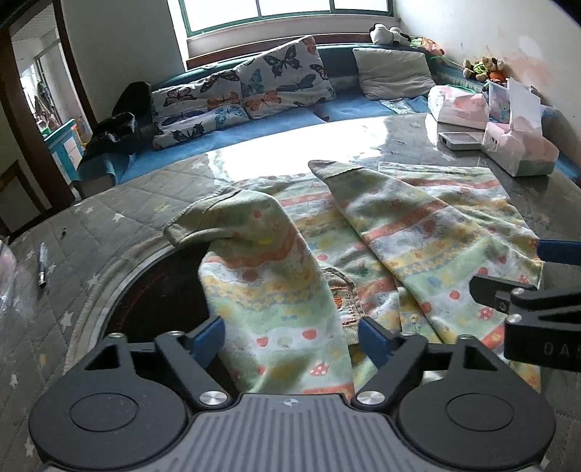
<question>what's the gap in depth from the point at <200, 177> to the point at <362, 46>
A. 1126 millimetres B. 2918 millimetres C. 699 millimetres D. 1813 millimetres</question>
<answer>A</answer>
